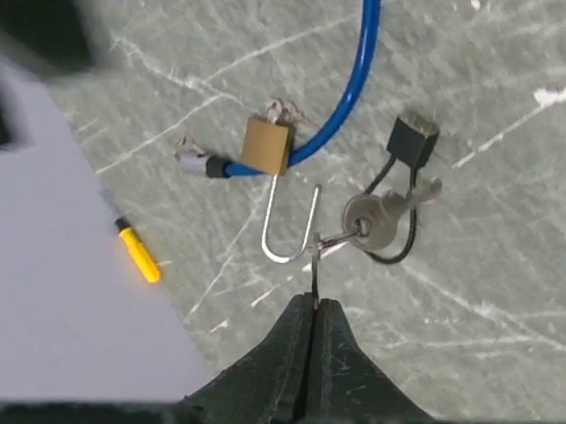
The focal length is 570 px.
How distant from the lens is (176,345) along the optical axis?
78.3cm

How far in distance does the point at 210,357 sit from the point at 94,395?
0.497 feet

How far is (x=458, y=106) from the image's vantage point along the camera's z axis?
16.45 inches

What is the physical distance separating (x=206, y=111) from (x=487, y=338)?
0.367m

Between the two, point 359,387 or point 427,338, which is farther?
point 427,338

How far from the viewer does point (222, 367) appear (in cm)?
76.3

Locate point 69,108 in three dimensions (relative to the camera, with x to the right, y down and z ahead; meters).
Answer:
(-0.290, -0.140, 0.826)

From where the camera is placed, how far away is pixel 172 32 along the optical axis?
2.046 feet

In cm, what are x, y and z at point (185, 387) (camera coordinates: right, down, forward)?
(-12.8, 23.5, 76.5)

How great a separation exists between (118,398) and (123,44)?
42.4 centimetres

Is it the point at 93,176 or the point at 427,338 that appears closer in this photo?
the point at 427,338

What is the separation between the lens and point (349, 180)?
513 mm

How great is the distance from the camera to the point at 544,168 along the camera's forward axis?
38.5 cm

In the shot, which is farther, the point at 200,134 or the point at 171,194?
the point at 171,194

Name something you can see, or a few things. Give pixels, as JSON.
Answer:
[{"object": "key", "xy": [374, 218]}]

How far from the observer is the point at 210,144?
25.02 inches

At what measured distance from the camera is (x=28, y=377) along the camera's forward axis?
2.209ft

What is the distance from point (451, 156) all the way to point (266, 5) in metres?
0.220
